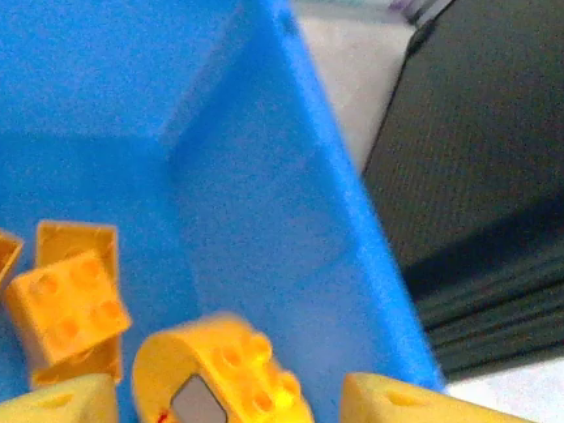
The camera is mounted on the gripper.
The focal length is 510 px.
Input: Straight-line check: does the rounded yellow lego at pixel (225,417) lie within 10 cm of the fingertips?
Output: yes
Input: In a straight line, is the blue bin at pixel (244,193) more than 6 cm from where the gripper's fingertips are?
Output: yes
